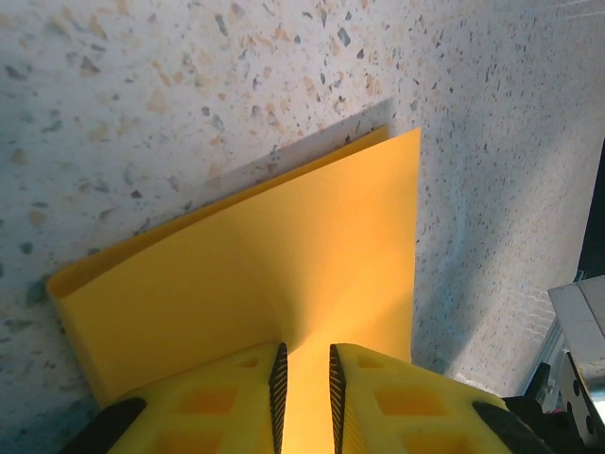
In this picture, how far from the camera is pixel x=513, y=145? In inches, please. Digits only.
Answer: 8.0
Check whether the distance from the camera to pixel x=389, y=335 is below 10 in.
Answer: yes
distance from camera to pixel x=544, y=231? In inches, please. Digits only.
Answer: 12.1
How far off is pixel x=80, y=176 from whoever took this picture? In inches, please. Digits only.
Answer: 2.2
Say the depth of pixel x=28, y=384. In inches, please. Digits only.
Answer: 2.2
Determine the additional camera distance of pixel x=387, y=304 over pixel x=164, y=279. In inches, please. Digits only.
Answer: 2.4
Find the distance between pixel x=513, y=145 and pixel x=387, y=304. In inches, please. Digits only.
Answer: 5.4
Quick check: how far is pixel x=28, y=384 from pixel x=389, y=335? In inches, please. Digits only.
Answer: 4.3
